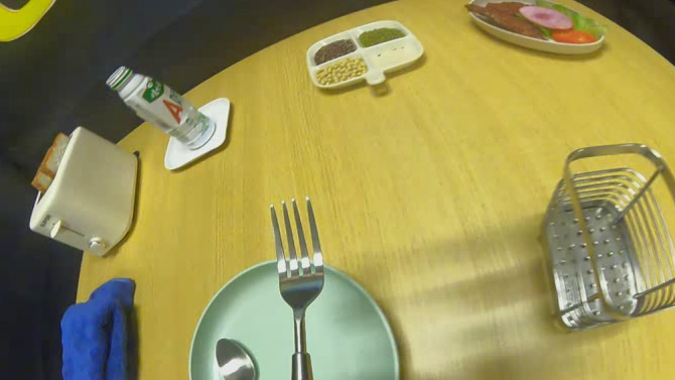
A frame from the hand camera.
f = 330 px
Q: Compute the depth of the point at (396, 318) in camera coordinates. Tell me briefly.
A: Looks like 24.9 centimeters.
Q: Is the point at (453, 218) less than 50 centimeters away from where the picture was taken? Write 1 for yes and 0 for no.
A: 1
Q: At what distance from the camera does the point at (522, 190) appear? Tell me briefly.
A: Somewhere near 26.7 centimeters.
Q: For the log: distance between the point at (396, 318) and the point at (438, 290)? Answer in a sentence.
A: It comes to 4.5 centimeters.
